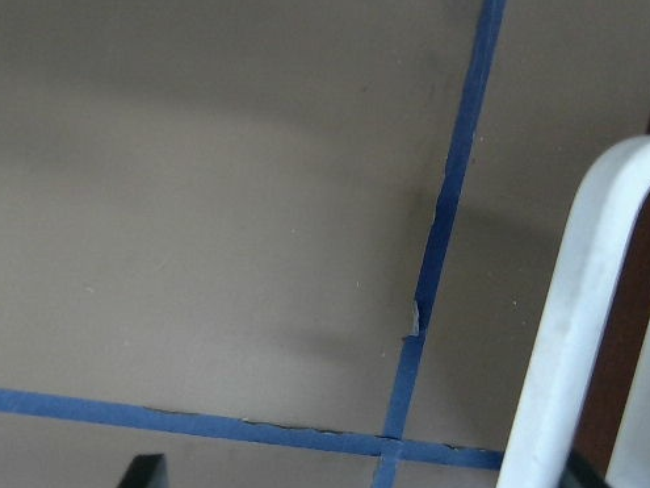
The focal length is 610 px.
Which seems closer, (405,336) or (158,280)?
(158,280)

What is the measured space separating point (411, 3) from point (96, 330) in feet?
0.622

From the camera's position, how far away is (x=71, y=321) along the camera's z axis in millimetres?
249

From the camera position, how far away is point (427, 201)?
26.9 centimetres

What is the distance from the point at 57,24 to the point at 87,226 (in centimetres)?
7.9

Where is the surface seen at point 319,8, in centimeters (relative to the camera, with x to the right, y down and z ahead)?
(-0.2, -9.6, 24.6)

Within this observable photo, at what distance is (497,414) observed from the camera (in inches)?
11.62

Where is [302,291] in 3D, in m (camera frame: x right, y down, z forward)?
(-0.010, 0.021, 0.266)

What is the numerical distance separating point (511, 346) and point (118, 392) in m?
0.180

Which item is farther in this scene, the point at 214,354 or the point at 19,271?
the point at 214,354

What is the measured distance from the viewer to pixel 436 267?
0.276m

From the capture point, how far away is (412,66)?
0.845ft

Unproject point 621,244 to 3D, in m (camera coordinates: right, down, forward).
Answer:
(0.069, 0.000, 0.144)

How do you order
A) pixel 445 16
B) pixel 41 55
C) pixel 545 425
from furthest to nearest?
pixel 445 16 > pixel 41 55 > pixel 545 425

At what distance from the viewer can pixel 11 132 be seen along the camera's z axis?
9.14 inches

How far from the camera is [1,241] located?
23.8 centimetres

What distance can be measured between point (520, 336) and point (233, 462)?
0.145m

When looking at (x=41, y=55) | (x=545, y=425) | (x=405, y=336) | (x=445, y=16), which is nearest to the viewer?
(x=545, y=425)

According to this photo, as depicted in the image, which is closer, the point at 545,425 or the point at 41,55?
the point at 545,425

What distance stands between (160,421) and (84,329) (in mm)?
52

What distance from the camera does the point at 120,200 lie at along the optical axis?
244mm

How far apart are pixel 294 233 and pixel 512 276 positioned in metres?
0.104

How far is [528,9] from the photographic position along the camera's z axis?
263 mm
